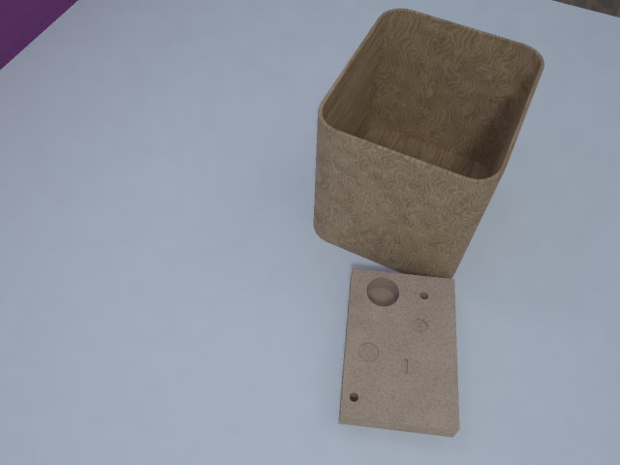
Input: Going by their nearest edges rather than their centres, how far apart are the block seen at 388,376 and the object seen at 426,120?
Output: 0.006 m.
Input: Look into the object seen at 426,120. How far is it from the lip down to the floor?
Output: 0.210 m.
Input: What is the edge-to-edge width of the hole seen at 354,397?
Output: 0.010 m.
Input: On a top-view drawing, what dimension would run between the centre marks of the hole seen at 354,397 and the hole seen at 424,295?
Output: 0.155 m.
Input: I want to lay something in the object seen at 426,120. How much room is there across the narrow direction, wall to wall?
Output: 0.197 m.
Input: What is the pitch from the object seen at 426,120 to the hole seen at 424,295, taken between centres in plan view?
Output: 0.171 m.
